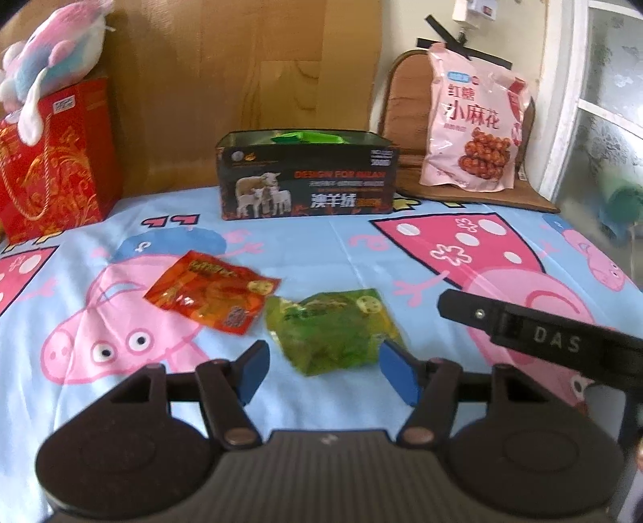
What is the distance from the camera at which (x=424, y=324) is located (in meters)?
0.207

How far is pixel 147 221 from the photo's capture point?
0.308 meters

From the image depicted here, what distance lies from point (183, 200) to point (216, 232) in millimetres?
111

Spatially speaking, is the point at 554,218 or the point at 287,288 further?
the point at 554,218

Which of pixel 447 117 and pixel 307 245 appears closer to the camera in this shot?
pixel 307 245

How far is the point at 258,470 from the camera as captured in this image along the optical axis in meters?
0.048

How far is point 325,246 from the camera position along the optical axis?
0.916ft

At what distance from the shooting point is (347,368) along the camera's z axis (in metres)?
0.176

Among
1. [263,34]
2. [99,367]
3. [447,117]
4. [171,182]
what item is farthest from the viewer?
[171,182]

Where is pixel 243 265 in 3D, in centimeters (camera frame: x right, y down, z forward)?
(-7.3, -0.9, 24.8)

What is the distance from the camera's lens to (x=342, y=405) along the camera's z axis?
0.157 m

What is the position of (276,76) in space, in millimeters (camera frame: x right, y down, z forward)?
(-76, -288, 358)

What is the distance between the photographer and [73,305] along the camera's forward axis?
187 millimetres

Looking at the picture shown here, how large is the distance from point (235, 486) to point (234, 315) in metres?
0.162

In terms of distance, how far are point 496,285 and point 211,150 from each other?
42.3cm

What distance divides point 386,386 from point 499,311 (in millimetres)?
80

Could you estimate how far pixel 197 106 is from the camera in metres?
0.356

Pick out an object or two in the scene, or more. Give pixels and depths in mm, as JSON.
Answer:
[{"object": "red packet", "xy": [211, 291], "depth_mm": 205}, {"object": "green snack packet", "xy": [335, 329], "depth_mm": 184}]
